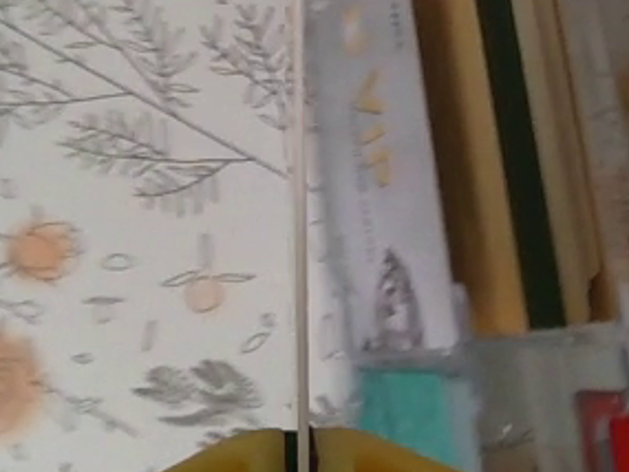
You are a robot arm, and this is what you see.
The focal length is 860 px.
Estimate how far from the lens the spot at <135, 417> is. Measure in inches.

About 9.2 in.

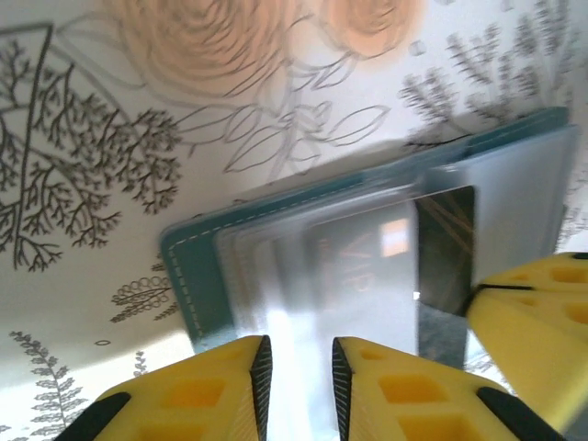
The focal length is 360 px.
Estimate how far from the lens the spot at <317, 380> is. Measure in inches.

About 4.7 in.

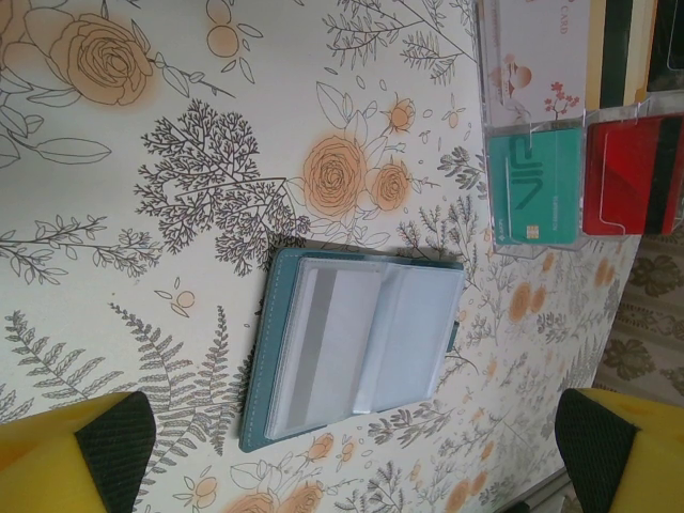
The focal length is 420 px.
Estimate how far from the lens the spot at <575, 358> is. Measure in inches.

About 21.4 in.

